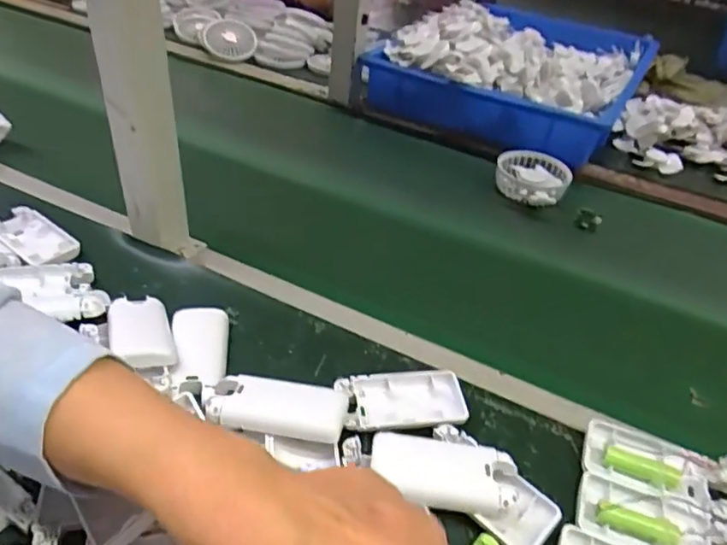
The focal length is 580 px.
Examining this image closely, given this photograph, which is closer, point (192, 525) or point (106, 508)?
point (192, 525)

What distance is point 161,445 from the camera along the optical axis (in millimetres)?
266

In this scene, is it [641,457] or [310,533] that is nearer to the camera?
[310,533]

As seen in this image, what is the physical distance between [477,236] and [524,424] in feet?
0.84

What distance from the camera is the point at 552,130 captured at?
75.5 cm

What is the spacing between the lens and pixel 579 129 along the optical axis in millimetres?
752

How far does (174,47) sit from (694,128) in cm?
85.4

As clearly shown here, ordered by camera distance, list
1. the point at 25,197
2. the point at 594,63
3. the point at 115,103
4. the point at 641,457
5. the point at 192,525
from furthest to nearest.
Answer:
the point at 594,63
the point at 25,197
the point at 115,103
the point at 641,457
the point at 192,525

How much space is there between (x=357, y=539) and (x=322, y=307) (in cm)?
27.6

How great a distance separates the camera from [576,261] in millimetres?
630

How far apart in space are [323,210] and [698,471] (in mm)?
443

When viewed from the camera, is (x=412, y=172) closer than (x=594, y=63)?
Yes

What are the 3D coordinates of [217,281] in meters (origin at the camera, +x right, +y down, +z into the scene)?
(-0.131, 0.008, 0.521)

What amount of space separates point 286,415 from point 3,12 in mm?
1071

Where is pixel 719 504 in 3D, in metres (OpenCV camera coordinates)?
(0.236, 0.154, 0.385)

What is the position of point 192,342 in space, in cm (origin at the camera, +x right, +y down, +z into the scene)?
(-14.2, 5.8, 48.3)

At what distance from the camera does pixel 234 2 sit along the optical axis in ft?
3.56

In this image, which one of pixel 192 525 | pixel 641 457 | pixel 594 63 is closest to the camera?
pixel 192 525

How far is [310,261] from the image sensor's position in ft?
2.14

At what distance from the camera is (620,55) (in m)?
1.07

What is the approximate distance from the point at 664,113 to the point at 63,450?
0.92 metres

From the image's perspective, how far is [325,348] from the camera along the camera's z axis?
476 millimetres

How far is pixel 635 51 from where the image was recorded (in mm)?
1073
